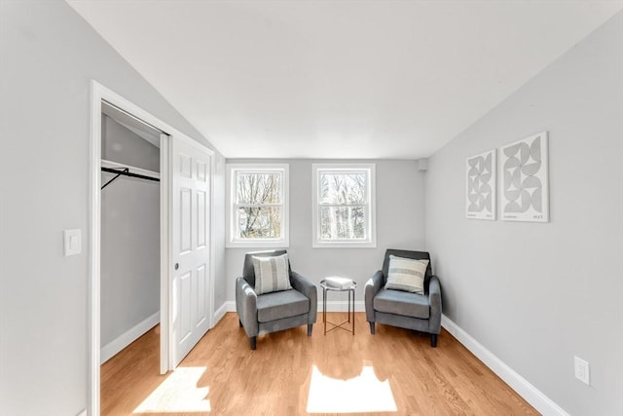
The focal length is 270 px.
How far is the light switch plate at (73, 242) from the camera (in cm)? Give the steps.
Opposite edges: (72, 229), (72, 255)
Physical size ≈ 13.7 cm
Size in the image = 255 - 229 = 26 px
Distance from the camera = focal length × physical size / size in the image = 270 × 13.7 / 26 = 142.3 cm
